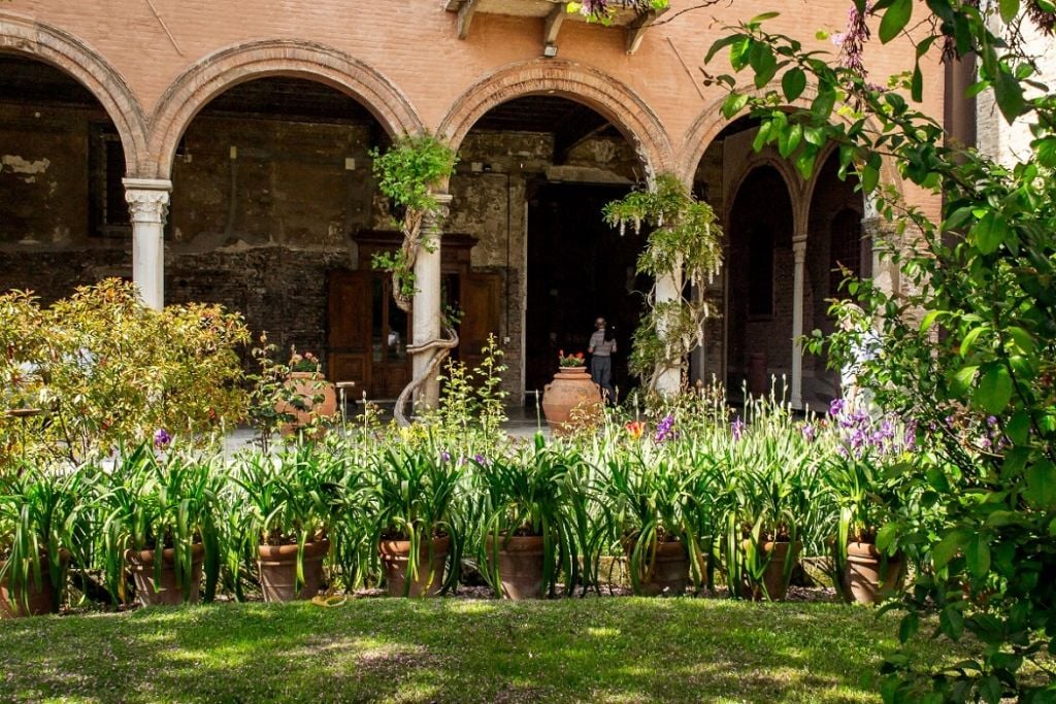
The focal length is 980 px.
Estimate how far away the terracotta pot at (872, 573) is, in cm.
459.4
